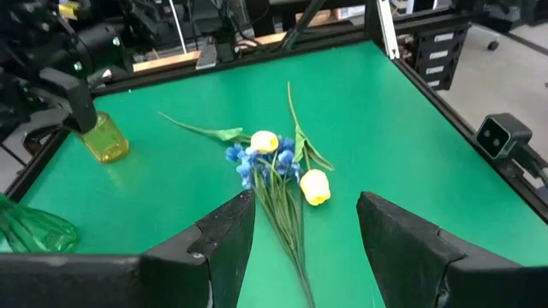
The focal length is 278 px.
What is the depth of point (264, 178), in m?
0.393
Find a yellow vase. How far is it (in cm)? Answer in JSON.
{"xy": [102, 141], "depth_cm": 49.0}
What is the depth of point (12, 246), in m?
0.348
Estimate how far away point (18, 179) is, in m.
0.503
